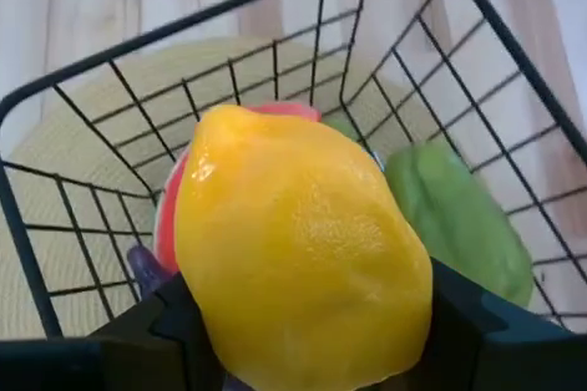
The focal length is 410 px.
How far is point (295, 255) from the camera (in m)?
0.072
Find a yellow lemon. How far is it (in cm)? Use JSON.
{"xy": [304, 263], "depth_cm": 7.2}
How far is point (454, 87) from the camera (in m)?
0.306
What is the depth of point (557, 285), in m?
0.274
